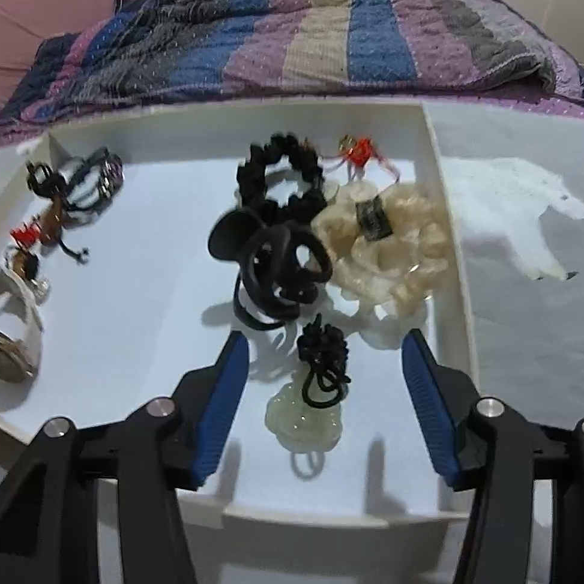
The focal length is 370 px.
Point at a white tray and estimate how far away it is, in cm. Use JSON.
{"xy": [143, 316], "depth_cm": 18.4}
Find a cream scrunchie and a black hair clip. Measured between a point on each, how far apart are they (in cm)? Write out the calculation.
Cream scrunchie: pixel (400, 266), depth ≈ 17.6 cm
Black hair clip: pixel (273, 277), depth ≈ 15.4 cm
Difference in the image plane ≈ 5.8 cm
Depth difference = 17.6 − 15.4 = 2.2 cm
Distance = √(difference in the image plane² + depth difference²) = √(5.8² + 2.2²) = 6.2 cm
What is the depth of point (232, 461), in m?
0.136
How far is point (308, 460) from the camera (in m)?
0.136
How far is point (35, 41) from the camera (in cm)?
117.3
